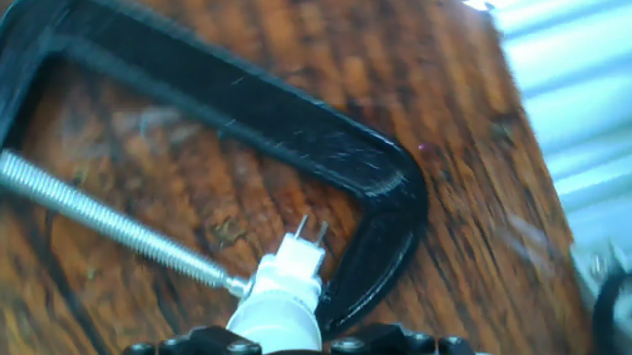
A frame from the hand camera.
What is the true 3D distance from the black C-clamp located at (216,92) to the light bulb located at (277,309), in inches?
Somewhere around 6.2 inches.
Would you say the black C-clamp located at (216,92) sits under 20 inches away from the camera?
yep
I need to know if point (178,124) is closer than 19 inches to the camera.
yep
From this vantage point, how far off is the light bulb located at (277,309), in inches?
It's 9.8 inches away.
please estimate depth for point (502,292)
In inches, please.
About 14.8 inches.
